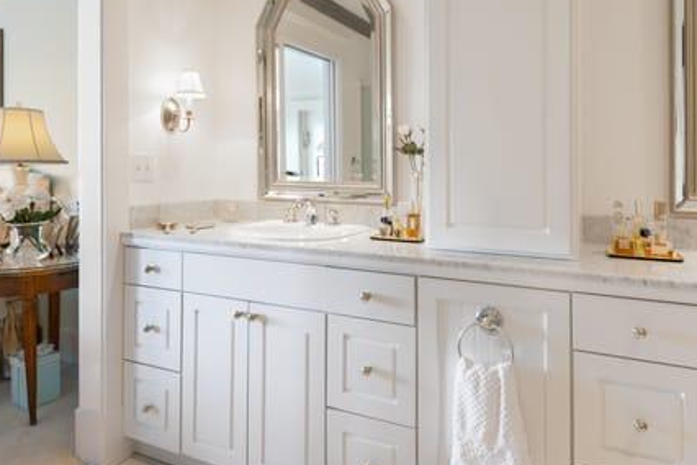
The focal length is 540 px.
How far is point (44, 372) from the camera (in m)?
2.705
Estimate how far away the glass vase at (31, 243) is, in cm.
265.0
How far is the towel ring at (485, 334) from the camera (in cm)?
157.6
